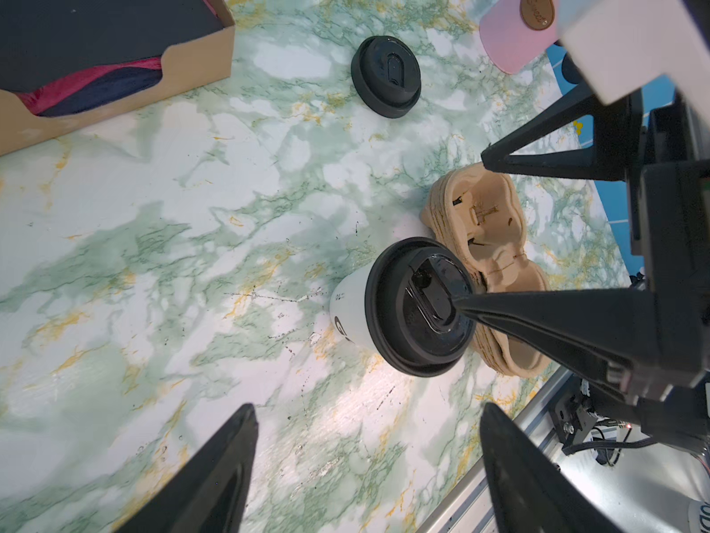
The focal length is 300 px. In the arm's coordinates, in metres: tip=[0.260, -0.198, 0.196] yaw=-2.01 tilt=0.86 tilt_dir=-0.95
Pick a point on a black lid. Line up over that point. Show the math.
Black lid: at (385, 67)
Spot straight below the gripper: (256, 366)
Offset right in the image ~ 0.110 m
Offset up in the image ~ 0.302 m
Image right, in the arm's axes = (cos(yaw), sin(yaw)) = (cos(-2.01), sin(-2.01)) = (-0.425, -0.905)
Image up, in the arm's axes = (-sin(yaw), cos(yaw)) = (0.905, -0.425)
Move = offset right * image right + offset up * image up = 0.110 * (-0.425, -0.905) + 0.302 * (0.905, -0.425) = (0.227, -0.228) m
New position = tip + move = (0.260, -0.198) + (0.227, -0.228) = (0.487, -0.426) m
Distance to move = sqrt(0.227**2 + (-0.228)**2) = 0.322 m
Lined up before moving (within 0.02 m)? 0.322 >= 0.02, so no
